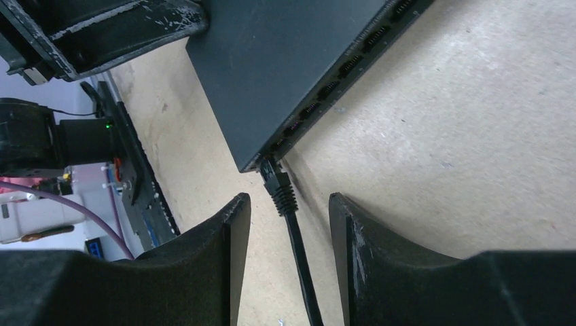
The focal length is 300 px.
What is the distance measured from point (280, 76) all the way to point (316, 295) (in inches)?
4.91

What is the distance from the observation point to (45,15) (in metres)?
0.149

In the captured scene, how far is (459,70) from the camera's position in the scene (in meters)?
0.104

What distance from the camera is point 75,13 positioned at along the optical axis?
153mm

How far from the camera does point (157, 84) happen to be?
1.017ft

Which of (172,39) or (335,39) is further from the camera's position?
(172,39)

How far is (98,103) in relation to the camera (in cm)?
44.3

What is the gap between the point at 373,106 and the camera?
0.131 metres

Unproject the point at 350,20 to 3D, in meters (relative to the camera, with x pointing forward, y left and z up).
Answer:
(0.105, -0.020, 0.053)

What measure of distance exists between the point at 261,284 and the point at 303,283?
7.7 cm

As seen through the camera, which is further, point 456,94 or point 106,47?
point 106,47

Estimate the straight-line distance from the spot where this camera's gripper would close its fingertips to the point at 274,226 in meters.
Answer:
0.050

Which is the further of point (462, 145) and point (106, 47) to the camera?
point (106, 47)

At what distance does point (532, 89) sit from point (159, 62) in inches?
12.11

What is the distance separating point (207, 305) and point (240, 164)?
0.101m

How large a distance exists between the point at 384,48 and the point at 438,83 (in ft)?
0.085

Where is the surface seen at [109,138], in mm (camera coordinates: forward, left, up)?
(402, 254, 40)

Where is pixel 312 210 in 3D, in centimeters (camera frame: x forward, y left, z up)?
(16.7, -1.0, -2.5)

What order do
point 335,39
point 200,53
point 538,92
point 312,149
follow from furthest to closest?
point 200,53 > point 312,149 > point 335,39 > point 538,92

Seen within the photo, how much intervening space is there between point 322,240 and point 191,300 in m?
0.110

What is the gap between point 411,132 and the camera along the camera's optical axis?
0.393ft

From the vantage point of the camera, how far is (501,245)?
0.334ft

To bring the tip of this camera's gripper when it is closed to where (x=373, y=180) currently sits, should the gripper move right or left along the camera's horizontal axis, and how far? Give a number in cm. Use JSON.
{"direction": "right", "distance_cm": 3.9}

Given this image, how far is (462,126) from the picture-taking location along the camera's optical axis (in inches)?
4.17

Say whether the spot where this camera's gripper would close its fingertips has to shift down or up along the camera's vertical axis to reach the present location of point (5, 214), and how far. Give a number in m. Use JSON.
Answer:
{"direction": "down", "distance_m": 0.081}

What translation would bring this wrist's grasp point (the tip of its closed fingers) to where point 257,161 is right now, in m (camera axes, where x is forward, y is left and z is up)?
(0.016, 0.018, 0.029)

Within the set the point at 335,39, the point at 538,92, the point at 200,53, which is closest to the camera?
the point at 538,92
